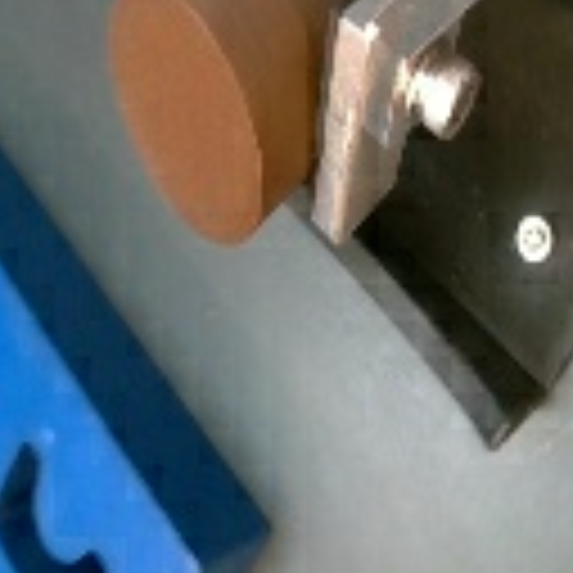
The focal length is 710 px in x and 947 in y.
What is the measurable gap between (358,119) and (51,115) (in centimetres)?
22.6

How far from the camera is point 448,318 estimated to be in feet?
0.635

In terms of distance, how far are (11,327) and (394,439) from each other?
0.452ft

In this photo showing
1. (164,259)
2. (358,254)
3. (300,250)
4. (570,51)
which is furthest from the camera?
(164,259)

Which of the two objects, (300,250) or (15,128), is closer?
(300,250)

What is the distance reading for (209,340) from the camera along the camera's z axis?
27.0 cm

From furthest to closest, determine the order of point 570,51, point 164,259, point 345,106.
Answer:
point 164,259
point 570,51
point 345,106

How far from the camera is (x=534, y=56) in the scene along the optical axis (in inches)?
8.50

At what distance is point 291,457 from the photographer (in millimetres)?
255

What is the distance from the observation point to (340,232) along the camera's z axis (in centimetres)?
13.6

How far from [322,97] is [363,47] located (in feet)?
0.059

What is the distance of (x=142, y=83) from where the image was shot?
0.454 ft

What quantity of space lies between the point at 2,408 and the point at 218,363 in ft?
0.264

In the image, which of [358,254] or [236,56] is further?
[358,254]

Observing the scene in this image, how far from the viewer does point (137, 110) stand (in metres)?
0.144

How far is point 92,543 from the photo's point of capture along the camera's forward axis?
23.0cm

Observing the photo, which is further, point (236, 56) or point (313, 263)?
point (313, 263)

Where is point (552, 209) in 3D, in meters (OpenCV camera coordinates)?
(0.077, -0.017, 0.213)

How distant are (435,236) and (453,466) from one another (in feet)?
0.181

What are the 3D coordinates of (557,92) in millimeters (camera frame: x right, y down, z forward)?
(79, -43, 213)

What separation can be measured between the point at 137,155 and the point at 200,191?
156mm

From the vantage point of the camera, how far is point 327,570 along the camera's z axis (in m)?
0.248

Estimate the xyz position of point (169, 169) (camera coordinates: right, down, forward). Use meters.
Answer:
(-0.024, -0.018, 0.145)
